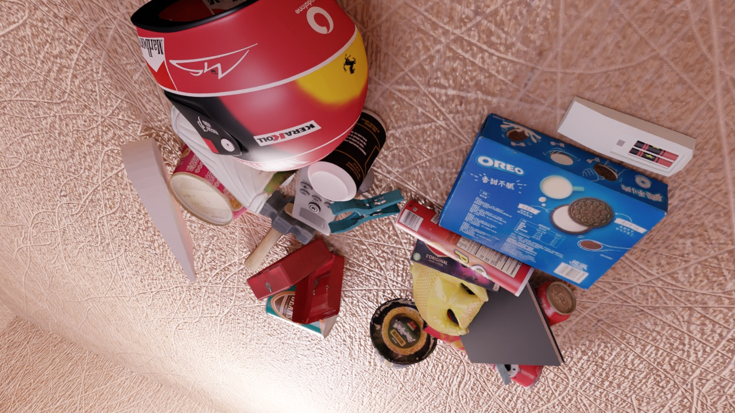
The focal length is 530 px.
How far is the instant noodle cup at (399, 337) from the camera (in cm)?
109.4
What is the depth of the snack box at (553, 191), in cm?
71.0
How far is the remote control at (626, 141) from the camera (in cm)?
60.2
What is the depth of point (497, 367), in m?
0.965
